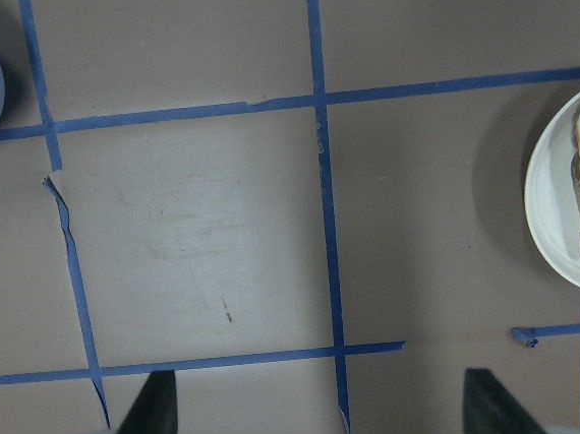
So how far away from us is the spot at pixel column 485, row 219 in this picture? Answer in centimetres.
Around 43.8 cm

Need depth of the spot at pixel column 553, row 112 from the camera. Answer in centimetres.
Around 41.8 cm

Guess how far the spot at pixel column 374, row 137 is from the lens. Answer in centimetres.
Around 42.2 cm

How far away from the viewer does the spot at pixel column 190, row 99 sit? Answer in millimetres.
Around 412 mm

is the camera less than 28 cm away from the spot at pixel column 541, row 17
No

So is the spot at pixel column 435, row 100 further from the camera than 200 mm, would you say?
Yes

